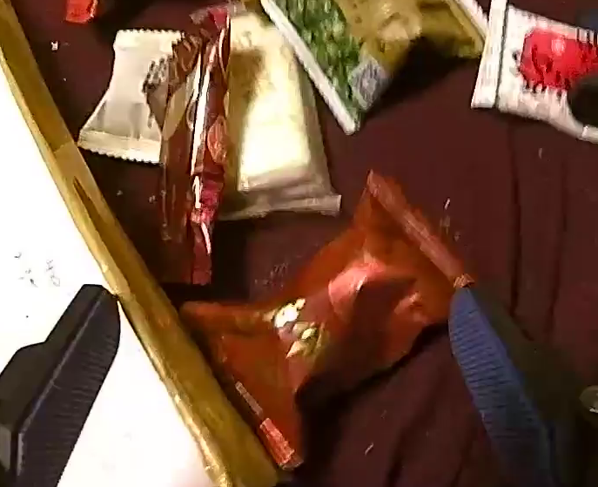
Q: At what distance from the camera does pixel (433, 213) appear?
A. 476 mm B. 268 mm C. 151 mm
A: C. 151 mm
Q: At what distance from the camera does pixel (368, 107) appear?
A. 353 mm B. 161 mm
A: B. 161 mm
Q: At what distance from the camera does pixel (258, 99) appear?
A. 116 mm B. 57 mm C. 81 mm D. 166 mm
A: D. 166 mm
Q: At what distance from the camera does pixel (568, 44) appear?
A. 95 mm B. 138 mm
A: B. 138 mm
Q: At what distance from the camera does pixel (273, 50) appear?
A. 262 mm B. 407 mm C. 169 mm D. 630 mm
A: C. 169 mm
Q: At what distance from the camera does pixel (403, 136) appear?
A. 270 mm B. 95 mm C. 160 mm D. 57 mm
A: C. 160 mm
